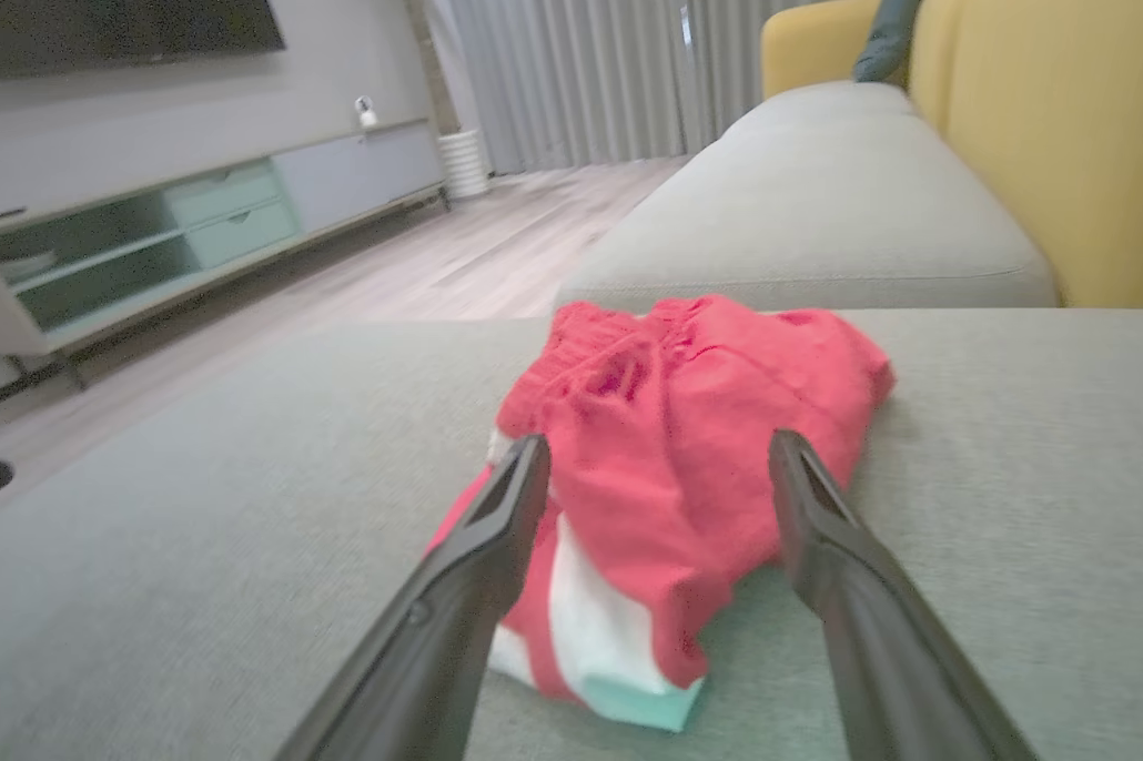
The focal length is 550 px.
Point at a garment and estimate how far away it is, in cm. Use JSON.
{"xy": [658, 393], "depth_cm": 18.7}
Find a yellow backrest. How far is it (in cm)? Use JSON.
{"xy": [1136, 88], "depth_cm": 41.9}
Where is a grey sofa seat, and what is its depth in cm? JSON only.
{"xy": [1108, 487], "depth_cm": 20.4}
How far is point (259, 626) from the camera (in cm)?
22.2
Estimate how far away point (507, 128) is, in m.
3.819
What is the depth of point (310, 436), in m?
0.343
